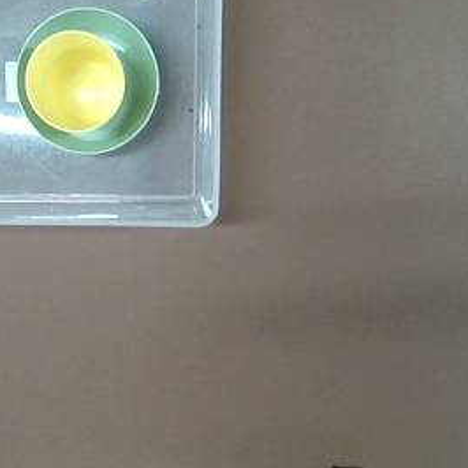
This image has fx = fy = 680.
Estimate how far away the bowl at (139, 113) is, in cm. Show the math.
Real size ≈ 12.1 cm
Edges: (36, 28), (139, 131)
Size in pixels = √((139 - 36)² + (131 - 28)²) = 146 px
Depth = focal length × real size / size in pixels = 680 × 12.1 / 146 = 56.4 cm
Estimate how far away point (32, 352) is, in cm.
64.1
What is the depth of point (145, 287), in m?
0.631
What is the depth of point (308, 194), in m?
0.616
